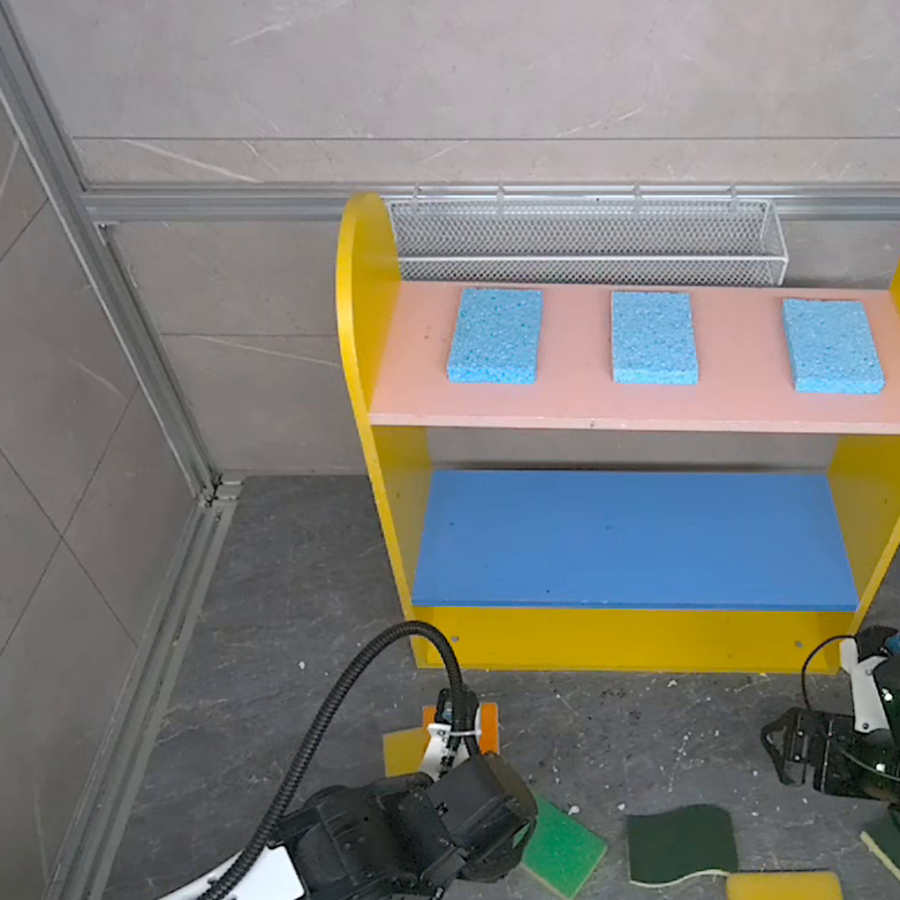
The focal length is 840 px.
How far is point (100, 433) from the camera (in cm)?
103.7
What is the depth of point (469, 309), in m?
0.78
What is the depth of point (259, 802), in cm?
92.5
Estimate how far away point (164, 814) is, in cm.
91.9
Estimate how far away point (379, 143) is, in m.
0.89
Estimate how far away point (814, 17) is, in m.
0.80
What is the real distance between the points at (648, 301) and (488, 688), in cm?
48.5
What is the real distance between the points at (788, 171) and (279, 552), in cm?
79.2
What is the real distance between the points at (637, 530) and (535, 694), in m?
0.23
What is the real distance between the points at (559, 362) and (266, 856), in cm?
46.5
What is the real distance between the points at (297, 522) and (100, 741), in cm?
36.7
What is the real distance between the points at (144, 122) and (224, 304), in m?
0.22
